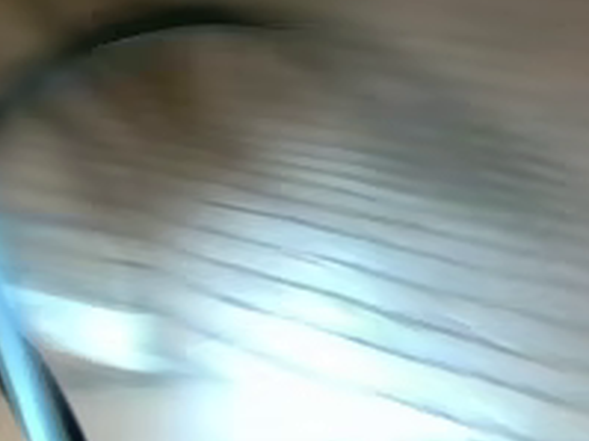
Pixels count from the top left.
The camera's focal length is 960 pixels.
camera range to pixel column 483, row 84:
8.5 in.
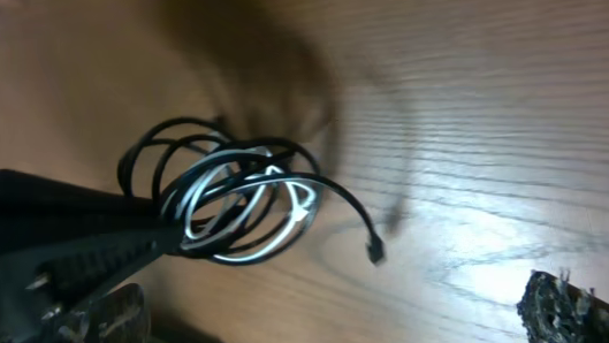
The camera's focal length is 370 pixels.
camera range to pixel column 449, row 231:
8.9 in.
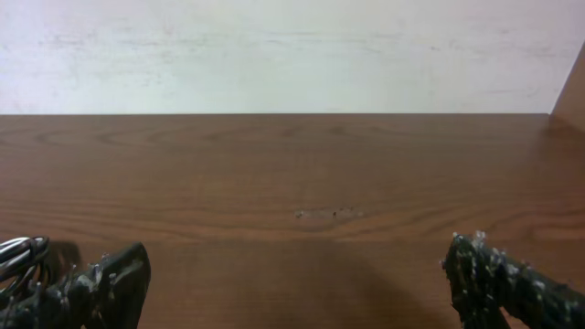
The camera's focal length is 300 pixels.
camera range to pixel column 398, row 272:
11.3 in.
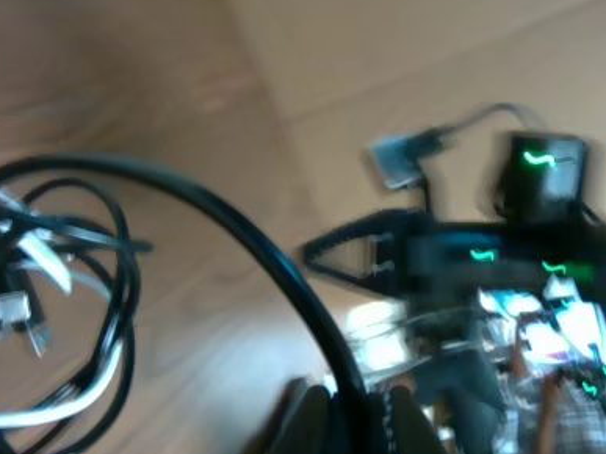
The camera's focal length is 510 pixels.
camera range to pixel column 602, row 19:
30.0 in.
